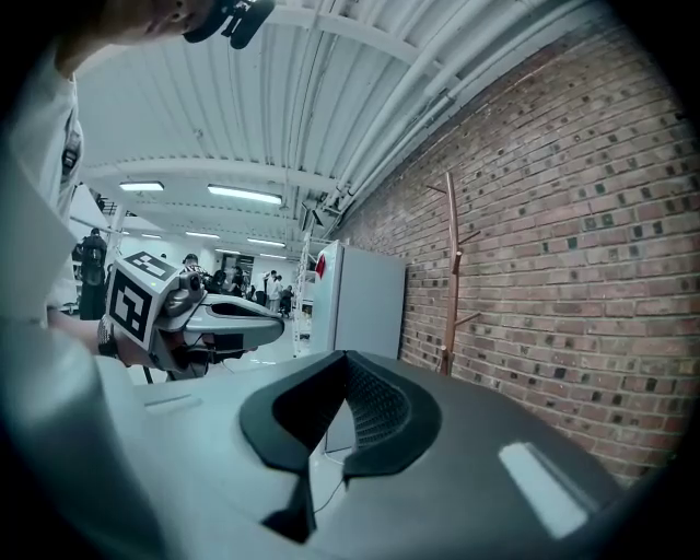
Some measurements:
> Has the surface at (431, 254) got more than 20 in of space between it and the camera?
Yep.
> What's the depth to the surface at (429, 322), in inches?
37.7 in.
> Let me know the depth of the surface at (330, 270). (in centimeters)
98.9 cm.
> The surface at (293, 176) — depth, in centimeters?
211.4 cm.
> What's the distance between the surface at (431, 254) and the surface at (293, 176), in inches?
85.3 in.
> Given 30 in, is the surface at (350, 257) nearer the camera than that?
Nope.
